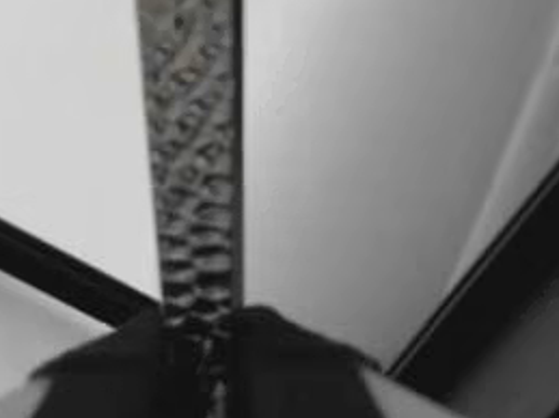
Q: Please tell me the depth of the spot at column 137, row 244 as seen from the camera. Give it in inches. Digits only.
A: 33.2
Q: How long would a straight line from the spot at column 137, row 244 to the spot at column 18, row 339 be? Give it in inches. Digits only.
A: 4.1
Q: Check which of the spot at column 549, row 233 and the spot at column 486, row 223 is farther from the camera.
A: spot at column 486, row 223
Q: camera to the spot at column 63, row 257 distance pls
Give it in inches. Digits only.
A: 31.5
